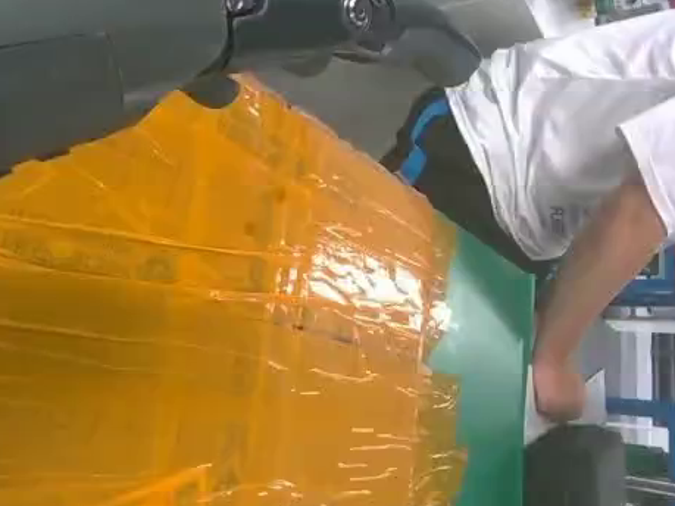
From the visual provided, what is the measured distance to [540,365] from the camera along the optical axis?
890 millimetres

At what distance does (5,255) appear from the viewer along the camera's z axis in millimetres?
244

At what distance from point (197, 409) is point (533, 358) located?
0.669 metres

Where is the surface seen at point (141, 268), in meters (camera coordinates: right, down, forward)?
(-0.094, 0.007, 0.303)

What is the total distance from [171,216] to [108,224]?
40 millimetres

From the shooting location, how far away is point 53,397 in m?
0.261

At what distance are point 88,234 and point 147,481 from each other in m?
0.123

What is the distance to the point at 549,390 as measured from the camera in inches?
35.08

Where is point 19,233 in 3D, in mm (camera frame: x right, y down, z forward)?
(-126, -8, 249)

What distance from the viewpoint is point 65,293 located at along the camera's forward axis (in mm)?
266

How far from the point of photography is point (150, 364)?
1.008 feet

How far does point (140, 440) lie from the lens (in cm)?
30.1

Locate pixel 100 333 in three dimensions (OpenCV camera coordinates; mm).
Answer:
(-106, 36, 282)

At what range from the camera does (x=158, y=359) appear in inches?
12.25

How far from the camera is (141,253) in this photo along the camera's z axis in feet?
0.995
